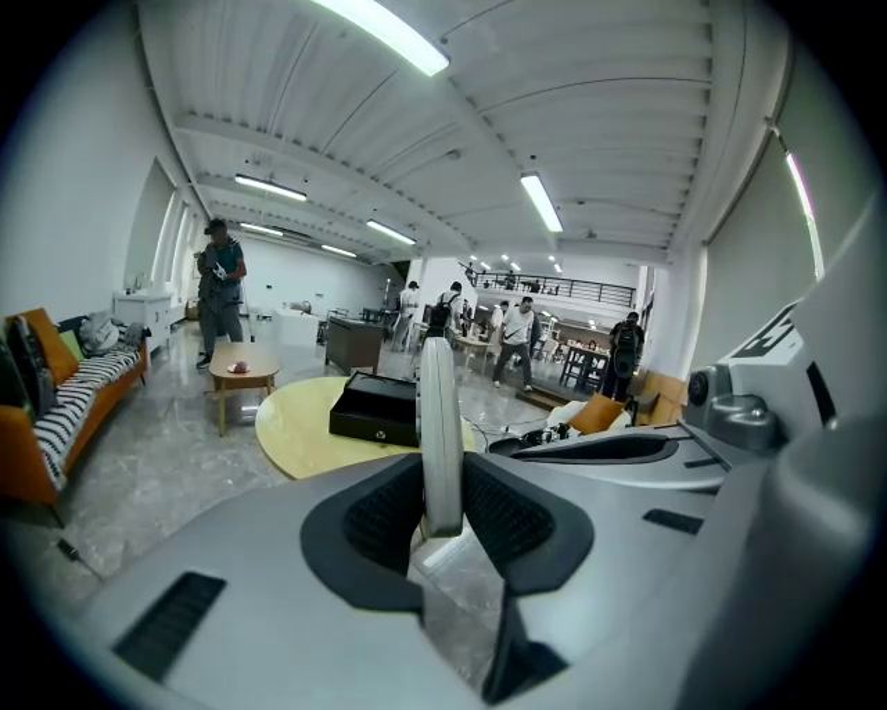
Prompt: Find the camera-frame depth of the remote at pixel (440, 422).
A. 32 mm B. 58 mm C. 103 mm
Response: C

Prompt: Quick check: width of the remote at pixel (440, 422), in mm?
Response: 21 mm

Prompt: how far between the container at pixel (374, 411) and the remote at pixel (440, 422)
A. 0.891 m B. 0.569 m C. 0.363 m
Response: B

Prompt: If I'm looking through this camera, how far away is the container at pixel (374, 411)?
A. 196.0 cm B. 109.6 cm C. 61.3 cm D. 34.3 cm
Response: C

